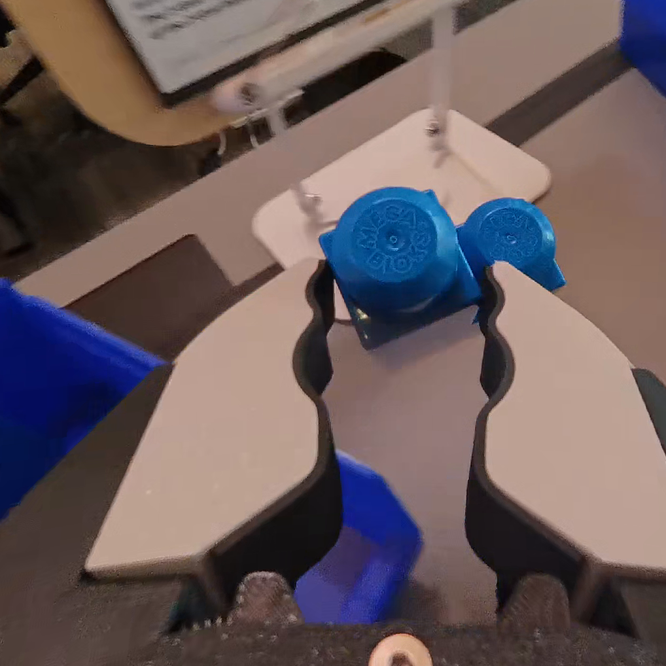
In the real scene, the blue two-stud mega block at (x=393, y=250) and the spot at pixel (x=400, y=521) are separated by 7 in, point to point.
The actual distance between the spot at pixel (x=439, y=584) and the spot at pixel (x=188, y=478) is close to 10 in.
The depth of the spot at pixel (x=261, y=536) is 3 in.
The camera's distance to the blue two-stud mega block at (x=393, y=250) comes out to 4 in.
In this image, the depth of the spot at pixel (x=439, y=584) is roughly 11 in.
From the viewpoint of this photo, the spot at pixel (x=400, y=521) is 10 in away.
Of the two, the spot at pixel (x=83, y=297) and the spot at pixel (x=188, y=478), the one nearest the camera is the spot at pixel (x=188, y=478).
Of the spot at pixel (x=428, y=482) and the spot at pixel (x=485, y=212), the camera is closer to the spot at pixel (x=485, y=212).
